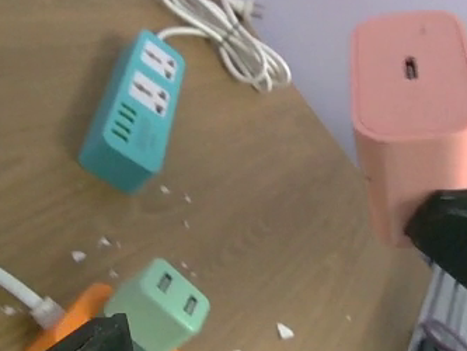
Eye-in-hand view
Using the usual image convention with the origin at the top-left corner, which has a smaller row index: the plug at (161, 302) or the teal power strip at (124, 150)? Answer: The teal power strip
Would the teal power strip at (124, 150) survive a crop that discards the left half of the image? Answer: No
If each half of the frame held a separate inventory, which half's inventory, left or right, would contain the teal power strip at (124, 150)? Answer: Left
